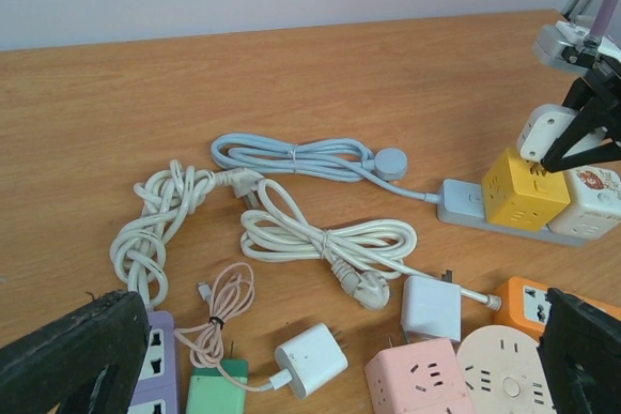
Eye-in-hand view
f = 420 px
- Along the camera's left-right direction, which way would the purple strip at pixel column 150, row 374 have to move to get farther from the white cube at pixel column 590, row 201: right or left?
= left
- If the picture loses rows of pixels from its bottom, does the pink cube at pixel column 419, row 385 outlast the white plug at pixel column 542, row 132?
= no
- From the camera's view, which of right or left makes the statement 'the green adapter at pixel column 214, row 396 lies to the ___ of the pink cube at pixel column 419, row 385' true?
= left
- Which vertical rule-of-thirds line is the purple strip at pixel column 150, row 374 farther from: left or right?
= right
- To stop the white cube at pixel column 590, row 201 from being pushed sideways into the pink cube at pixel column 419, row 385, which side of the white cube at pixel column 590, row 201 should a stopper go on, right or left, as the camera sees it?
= left
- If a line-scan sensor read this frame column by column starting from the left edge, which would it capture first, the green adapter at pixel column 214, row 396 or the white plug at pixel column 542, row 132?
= the green adapter
